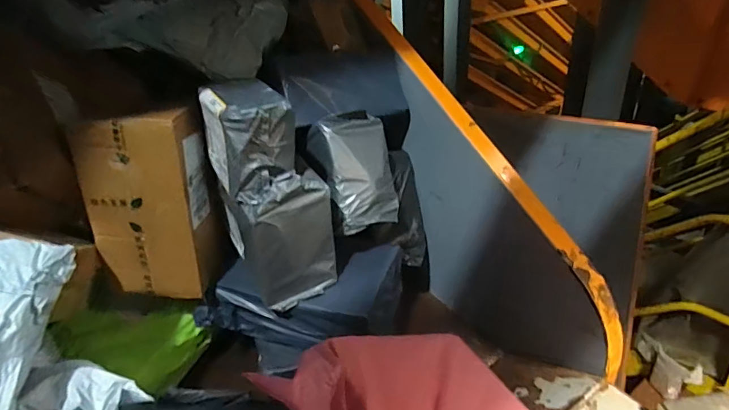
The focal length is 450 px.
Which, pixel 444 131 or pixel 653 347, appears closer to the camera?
pixel 444 131

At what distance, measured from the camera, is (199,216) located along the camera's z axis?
0.651 meters

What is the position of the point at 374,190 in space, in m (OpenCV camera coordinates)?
(0.016, -0.022, 0.689)

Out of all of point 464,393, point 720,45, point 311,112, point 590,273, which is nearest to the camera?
point 464,393

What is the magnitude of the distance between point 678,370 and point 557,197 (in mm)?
682

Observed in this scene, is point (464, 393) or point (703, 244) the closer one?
point (464, 393)

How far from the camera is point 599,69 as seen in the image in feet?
4.136

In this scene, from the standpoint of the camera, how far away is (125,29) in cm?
71.5

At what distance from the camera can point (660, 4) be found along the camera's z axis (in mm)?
2057

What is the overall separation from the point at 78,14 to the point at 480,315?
839 millimetres

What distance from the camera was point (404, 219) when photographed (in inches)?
32.90

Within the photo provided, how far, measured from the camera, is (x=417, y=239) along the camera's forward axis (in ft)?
2.777

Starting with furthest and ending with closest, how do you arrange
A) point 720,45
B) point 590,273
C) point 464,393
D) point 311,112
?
point 720,45, point 311,112, point 590,273, point 464,393

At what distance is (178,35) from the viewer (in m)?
0.706

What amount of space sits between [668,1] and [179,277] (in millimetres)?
2363

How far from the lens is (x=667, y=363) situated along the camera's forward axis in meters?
1.490

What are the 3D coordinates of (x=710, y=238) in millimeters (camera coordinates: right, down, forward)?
(1010, 97, 1311)

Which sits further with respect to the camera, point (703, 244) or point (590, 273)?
point (703, 244)

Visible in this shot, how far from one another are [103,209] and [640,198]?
132.0 centimetres

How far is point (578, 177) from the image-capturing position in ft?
4.516

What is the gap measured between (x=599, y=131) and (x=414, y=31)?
0.907m

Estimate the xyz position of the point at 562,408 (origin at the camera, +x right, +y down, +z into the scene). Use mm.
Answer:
(272, 278, 615)

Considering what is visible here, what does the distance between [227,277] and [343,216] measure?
0.207 metres
